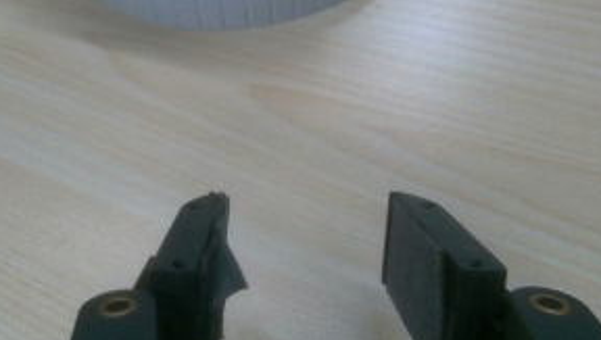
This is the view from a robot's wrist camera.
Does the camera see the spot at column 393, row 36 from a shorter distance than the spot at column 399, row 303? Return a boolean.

False

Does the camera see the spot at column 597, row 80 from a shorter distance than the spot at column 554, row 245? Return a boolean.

False

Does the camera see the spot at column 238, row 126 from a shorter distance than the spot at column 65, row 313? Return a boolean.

False

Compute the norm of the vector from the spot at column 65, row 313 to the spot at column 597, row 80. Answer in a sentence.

Between the spot at column 65, row 313 and the spot at column 597, row 80, the distance is 19.2 cm.

